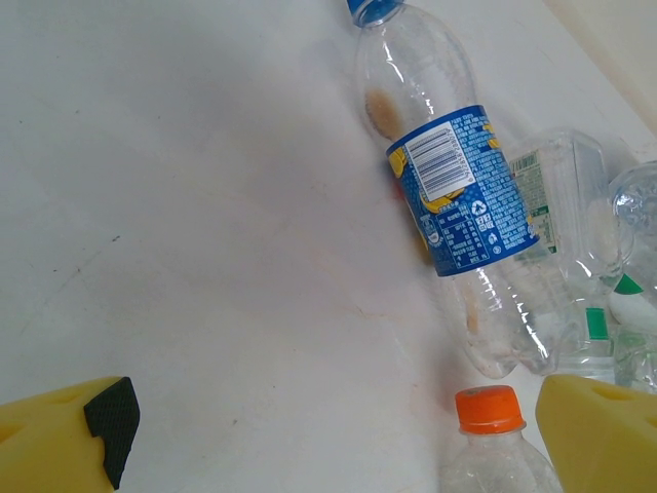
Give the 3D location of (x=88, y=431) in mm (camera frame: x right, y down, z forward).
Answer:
(-47, 36, 78)

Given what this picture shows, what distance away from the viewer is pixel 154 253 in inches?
6.57

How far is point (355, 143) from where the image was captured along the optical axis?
0.774ft

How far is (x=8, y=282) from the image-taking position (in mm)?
141

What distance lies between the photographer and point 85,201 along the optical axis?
0.159 m

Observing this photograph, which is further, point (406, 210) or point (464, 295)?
point (406, 210)

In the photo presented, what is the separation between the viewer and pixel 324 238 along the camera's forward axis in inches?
8.26

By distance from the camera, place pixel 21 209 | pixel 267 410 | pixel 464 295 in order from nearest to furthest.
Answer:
pixel 21 209, pixel 267 410, pixel 464 295

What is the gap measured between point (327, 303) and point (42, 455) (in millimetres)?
144

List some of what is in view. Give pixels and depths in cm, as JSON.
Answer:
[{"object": "orange-capped bottle", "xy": [490, 411], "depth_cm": 19.3}, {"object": "blue-label bottle", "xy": [457, 190], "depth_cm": 19.9}]

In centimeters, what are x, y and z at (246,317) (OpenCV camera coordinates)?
(-3.7, 3.2, 18.0)

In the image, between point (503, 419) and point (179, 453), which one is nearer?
point (179, 453)

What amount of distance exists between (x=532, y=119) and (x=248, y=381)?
12.45 inches

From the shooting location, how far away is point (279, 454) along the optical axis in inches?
6.80

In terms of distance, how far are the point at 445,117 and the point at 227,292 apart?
0.438ft

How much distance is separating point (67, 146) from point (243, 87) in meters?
0.087

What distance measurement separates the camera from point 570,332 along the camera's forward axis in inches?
9.43

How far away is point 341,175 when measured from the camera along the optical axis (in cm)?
22.5
